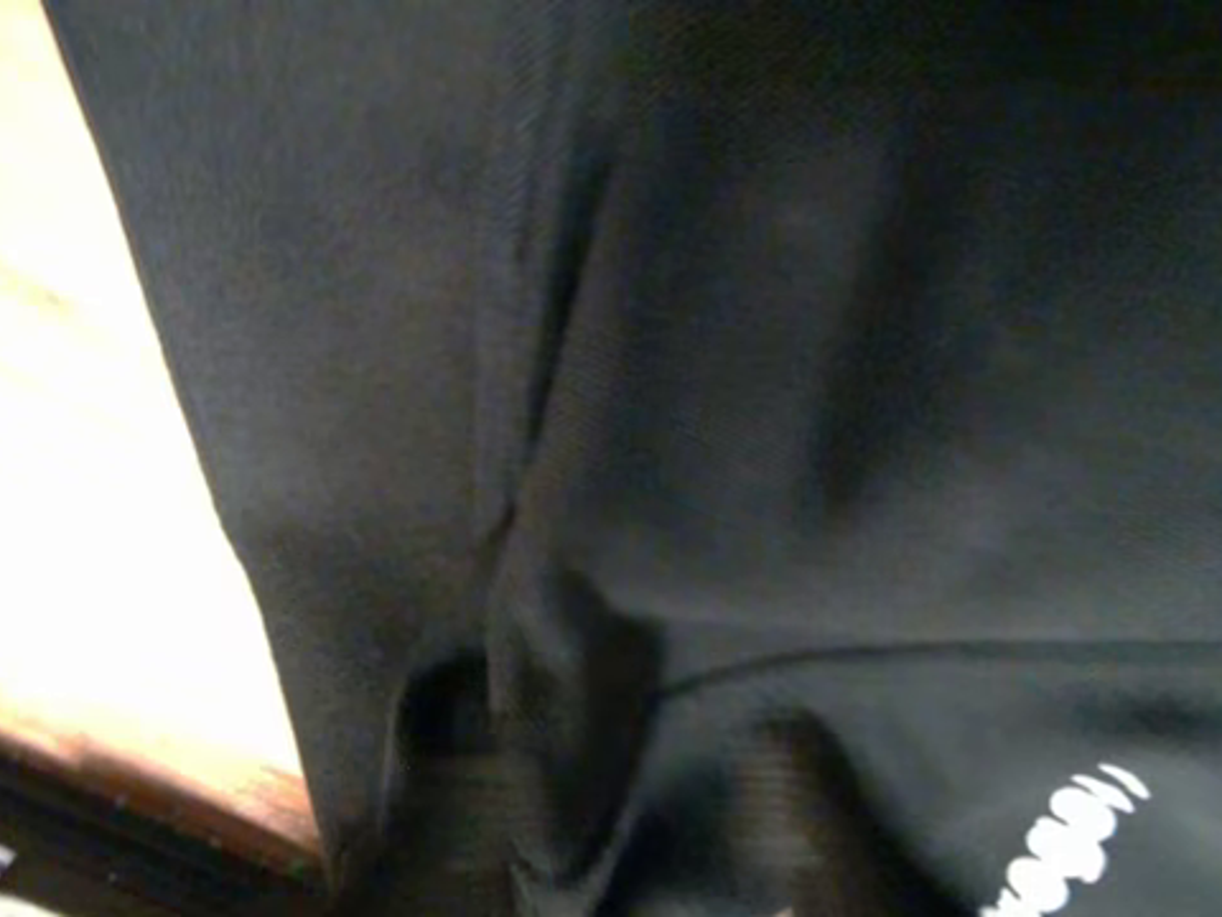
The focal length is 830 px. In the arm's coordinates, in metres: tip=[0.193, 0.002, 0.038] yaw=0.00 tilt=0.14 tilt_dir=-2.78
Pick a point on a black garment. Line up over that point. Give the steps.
Black garment: at (808, 360)
Spot straight below the gripper: (668, 532)
Gap right in the image ≈ 0.019 m
Gap up in the image ≈ 0.031 m
Image right, in the arm's axes = (cos(yaw), sin(yaw)) = (cos(0.00), sin(0.00)) = (1.000, 0.000)
Image up, in the arm's axes = (-sin(yaw), cos(yaw)) = (0.000, 1.000)
Move = gap right × image right + gap up × image up = 0.019 × (1.000, 0.000) + 0.031 × (0.000, 1.000) = (0.019, 0.031) m
Target = tip + move = (0.193, 0.002) + (0.019, 0.031) = (0.212, 0.033) m
Distance to move = √(0.019² + 0.031²) = 0.036 m
Lined up already (within 0.02 m)? 0.036 ≥ 0.02, so no
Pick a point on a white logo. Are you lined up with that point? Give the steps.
White logo: at (1067, 839)
Spot straight below the gripper: (668, 532)
Gap right in the image ≈ 0.074 m
Gap up in the image ≈ -0.053 m
Image right, in the arm's axes = (cos(yaw), sin(yaw)) = (cos(0.00), sin(0.00)) = (1.000, 0.000)
Image up, in the arm's axes = (-sin(yaw), cos(yaw)) = (0.000, 1.000)
Move = gap right × image right + gap up × image up = 0.074 × (1.000, 0.000) + (-0.053) × (0.000, 1.000) = (0.074, -0.053) m
Target = tip + move = (0.193, 0.002) + (0.074, -0.053) = (0.267, -0.051) m
Distance to move = √(0.074² + (-0.053)²) = 0.091 m
Lined up (within 0.02 m)? 0.091 ≥ 0.02, so no
